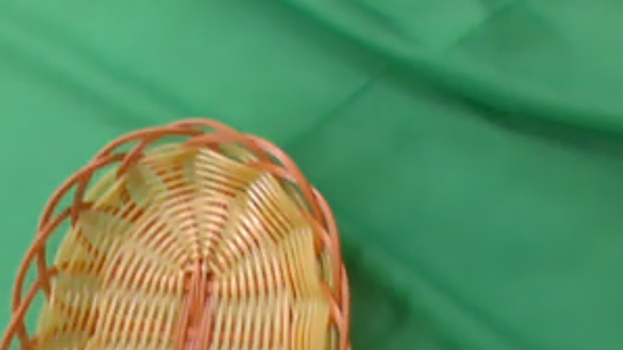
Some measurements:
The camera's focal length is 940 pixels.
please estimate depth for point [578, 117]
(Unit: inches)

15.8 inches.

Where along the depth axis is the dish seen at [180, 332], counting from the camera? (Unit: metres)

0.407 metres.

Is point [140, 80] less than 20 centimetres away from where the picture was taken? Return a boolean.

False

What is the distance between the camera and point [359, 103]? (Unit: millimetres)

416 millimetres.

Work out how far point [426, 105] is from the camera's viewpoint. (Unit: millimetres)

411 millimetres.

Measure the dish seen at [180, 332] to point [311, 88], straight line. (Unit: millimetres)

122 millimetres.

